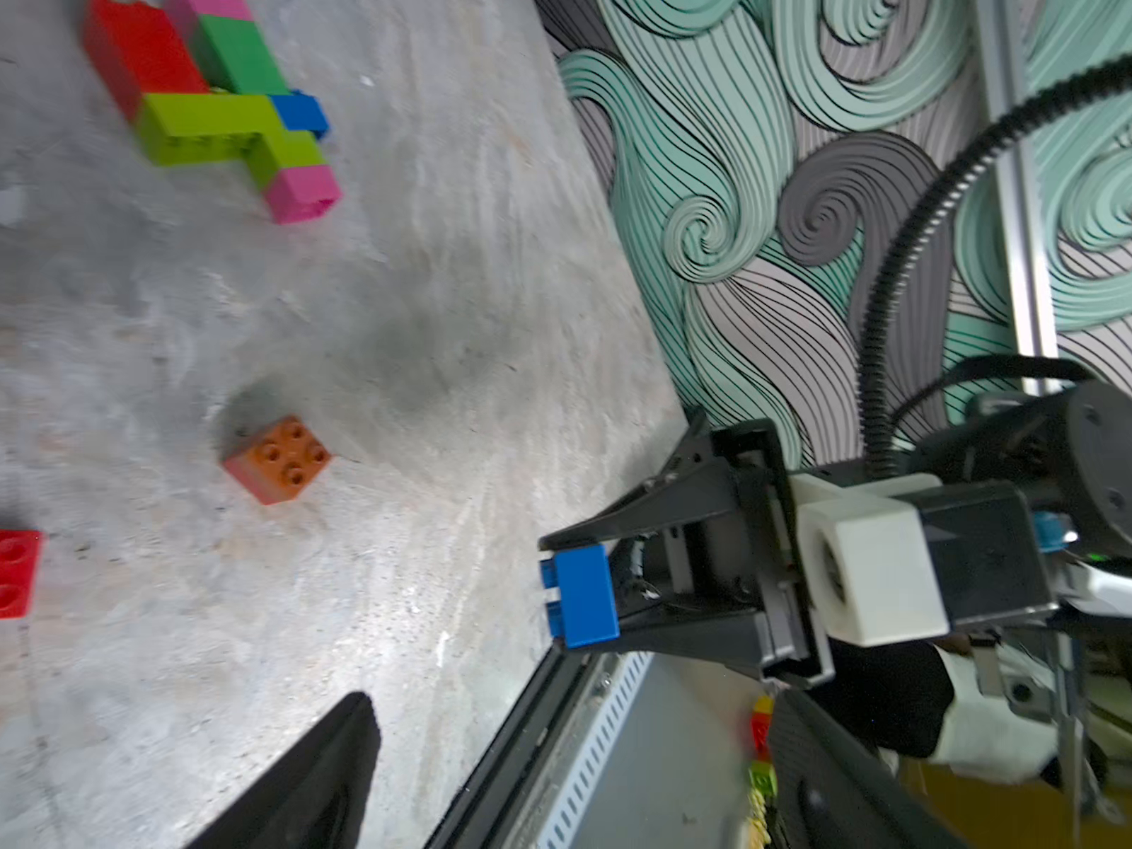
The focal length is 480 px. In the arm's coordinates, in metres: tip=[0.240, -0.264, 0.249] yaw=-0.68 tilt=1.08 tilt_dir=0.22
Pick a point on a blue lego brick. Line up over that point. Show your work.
Blue lego brick: pixel (579, 564)
Going straight down, the gripper lands at: (218, 635)
Offset right in the picture: about 0.066 m
Offset up in the picture: about 0.029 m
Picture right, in the arm's axes = (cos(yaw), sin(yaw)) = (cos(-0.68), sin(-0.68)) = (0.778, -0.629)
Picture up, in the arm's axes = (-sin(yaw), cos(yaw)) = (0.629, 0.778)
Move = offset right * picture right + offset up * picture up = 0.066 * (0.778, -0.629) + 0.029 * (0.629, 0.778) = (0.070, -0.019) m
Goal = tip + move = (0.240, -0.264) + (0.070, -0.019) = (0.310, -0.283) m
Length of the move = sqrt(0.070^2 + (-0.019)^2) = 0.073 m
Lined up already (within 0.02 m)? 0.073 >= 0.02, so no
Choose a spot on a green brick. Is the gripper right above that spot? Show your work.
Green brick: pixel (188, 128)
Going straight down, the gripper lands at: (218, 635)
Offset right in the picture: about -0.063 m
Offset up in the picture: about 0.236 m
Picture right, in the arm's axes = (cos(yaw), sin(yaw)) = (cos(-0.68), sin(-0.68)) = (0.778, -0.629)
Picture up, in the arm's axes = (-sin(yaw), cos(yaw)) = (0.629, 0.778)
Move = offset right * picture right + offset up * picture up = -0.063 * (0.778, -0.629) + 0.236 * (0.629, 0.778) = (0.099, 0.223) m
Goal = tip + move = (0.240, -0.264) + (0.099, 0.223) = (0.339, -0.041) m
Length of the move = sqrt(0.099^2 + 0.223^2) = 0.244 m
Lined up (within 0.02 m)? 0.244 >= 0.02, so no
